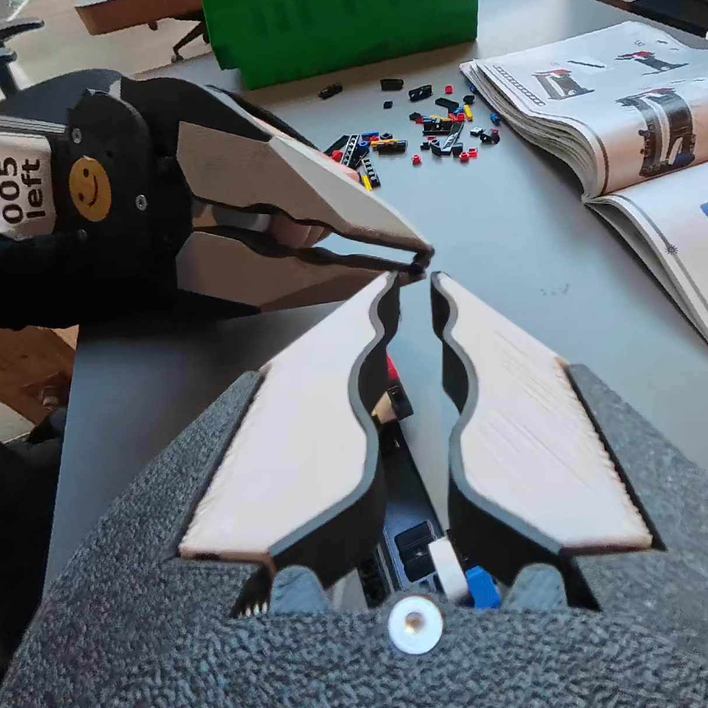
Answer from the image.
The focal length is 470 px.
Give the depth of the surface at <255, 173> relative to the camera. Report lengths in centimetres. A rough figure will do. -> The distance between the lens and the surface at <255, 173> is 16 centimeters.
Give the depth of the surface at <167, 209> relative to the camera. Report lengths in centimetres. A rough figure will do. -> The distance between the lens and the surface at <167, 209> is 19 centimeters.
Give the depth of the surface at <132, 53> relative to the camera. Report lengths in centimetres. A rough figure will do. -> The distance between the lens and the surface at <132, 53> is 308 centimeters.
Give the depth of the surface at <224, 86> relative to the camera. Report lengths in centimetres. A rough figure will do. -> The distance between the lens and the surface at <224, 86> is 55 centimeters.
Give the depth of the surface at <65, 480> relative to the camera. Report lengths in centimetres. A rough figure will do. -> The distance between the lens and the surface at <65, 480> is 26 centimeters.
Give the depth of the surface at <45, 237> relative to the camera. Report lengths in centimetres. A rough figure will do. -> The distance between the lens and the surface at <45, 237> is 30 centimeters.
What depth would a depth sensor at the camera report for the surface at <629, 227>, in centimetres? A rough figure will do. -> In camera coordinates, the surface at <629, 227> has a depth of 26 centimeters.
